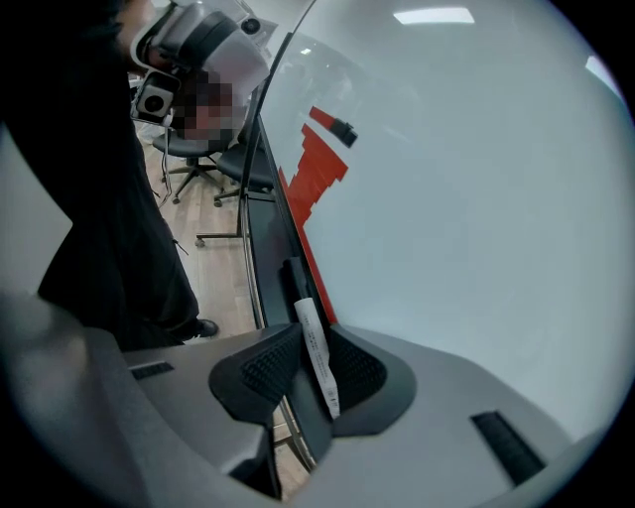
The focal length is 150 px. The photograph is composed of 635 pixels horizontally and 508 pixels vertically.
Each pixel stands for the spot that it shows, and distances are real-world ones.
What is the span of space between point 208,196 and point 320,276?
1.46 meters

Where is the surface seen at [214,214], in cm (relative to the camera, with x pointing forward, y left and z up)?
(105.3, 83.3, 29.7)

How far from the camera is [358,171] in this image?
0.09 m

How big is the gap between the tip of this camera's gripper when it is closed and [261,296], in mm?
45

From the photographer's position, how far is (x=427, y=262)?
0.06m

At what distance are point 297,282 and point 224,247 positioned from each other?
106.1 cm

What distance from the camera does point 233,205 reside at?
116.3 centimetres

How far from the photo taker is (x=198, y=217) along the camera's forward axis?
98.1cm

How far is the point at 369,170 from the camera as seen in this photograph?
0.09 metres

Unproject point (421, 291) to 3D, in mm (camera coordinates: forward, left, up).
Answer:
(64, -51, -20)

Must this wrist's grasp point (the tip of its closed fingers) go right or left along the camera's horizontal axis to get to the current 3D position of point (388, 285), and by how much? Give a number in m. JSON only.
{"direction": "right", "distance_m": 0.047}

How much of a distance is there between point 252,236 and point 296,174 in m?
0.09

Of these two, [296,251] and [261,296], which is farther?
[296,251]

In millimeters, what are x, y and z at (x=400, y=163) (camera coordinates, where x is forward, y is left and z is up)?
(68, -45, 48)

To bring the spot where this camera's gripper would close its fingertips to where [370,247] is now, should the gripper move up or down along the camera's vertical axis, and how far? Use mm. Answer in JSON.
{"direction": "up", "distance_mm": 55}

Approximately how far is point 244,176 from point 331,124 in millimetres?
713

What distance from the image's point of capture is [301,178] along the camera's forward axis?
0.15 metres

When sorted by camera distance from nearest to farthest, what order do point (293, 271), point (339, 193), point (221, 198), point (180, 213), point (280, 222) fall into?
point (339, 193), point (293, 271), point (280, 222), point (180, 213), point (221, 198)

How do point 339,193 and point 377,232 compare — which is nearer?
point 377,232

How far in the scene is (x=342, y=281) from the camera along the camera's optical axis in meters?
0.11

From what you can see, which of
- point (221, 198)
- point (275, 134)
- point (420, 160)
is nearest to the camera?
point (420, 160)

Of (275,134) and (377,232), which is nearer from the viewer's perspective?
(377,232)

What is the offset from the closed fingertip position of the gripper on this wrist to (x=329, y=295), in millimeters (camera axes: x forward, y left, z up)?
(13, -17, 17)

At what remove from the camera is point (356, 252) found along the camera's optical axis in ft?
0.32

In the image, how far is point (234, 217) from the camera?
1.11m

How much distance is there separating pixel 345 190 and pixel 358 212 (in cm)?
2.1
